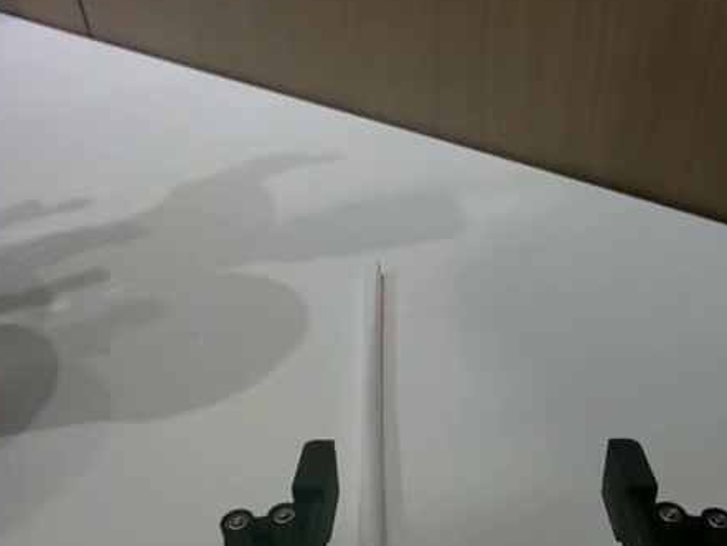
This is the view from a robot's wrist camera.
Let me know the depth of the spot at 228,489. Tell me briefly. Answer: Around 23.0 cm.
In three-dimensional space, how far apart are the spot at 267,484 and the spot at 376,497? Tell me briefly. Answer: I'd say 3.9 cm.
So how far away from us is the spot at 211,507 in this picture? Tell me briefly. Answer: Maybe 22.4 cm.
